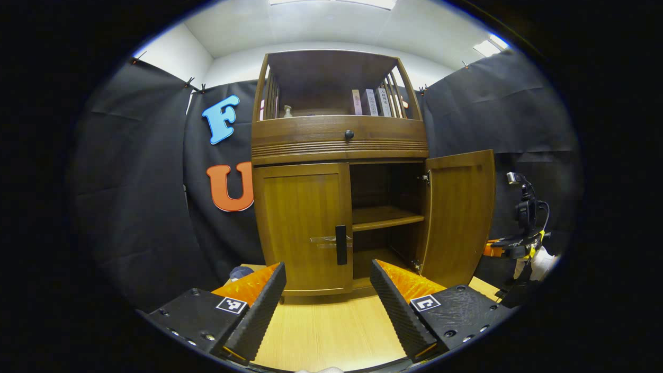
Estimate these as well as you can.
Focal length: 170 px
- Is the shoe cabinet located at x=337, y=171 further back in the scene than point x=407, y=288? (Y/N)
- Y
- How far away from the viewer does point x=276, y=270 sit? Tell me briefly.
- Around 12 cm.
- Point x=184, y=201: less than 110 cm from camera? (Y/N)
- Y
